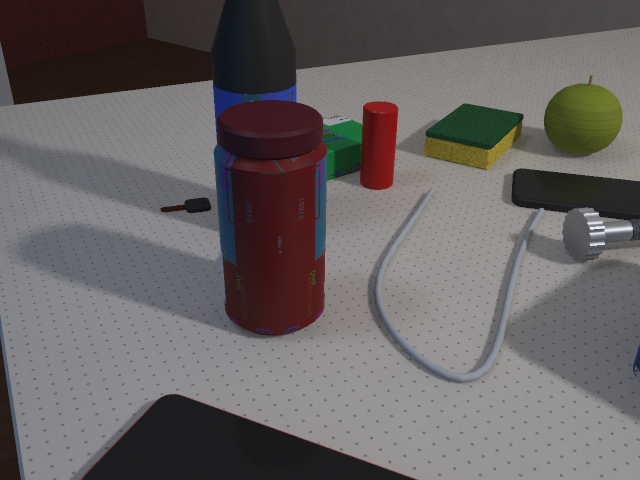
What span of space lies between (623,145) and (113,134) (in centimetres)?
53.4

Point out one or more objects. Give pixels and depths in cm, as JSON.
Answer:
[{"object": "sponge", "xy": [473, 135], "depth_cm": 64.3}, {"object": "key", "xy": [190, 206], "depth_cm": 55.8}]

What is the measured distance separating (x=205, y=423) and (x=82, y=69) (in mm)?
3657

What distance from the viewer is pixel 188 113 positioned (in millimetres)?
771

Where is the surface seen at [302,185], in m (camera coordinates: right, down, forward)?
(-0.009, -0.029, 0.363)

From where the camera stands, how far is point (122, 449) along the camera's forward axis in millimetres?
322

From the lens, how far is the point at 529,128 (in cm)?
73.9

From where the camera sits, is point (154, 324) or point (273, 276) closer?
point (273, 276)

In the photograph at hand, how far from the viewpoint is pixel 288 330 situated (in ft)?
1.332

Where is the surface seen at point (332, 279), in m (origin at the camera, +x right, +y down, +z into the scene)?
(0.009, 0.028, 0.469)

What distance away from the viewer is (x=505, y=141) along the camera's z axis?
66.3 cm

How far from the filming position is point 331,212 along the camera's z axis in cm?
55.8

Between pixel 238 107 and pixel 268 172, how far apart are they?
0.175ft

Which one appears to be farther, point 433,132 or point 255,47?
point 433,132

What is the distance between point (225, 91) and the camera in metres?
0.465

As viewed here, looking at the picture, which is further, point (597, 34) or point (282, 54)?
point (597, 34)

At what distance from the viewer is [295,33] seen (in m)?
3.516

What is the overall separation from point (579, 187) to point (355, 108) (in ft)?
0.975
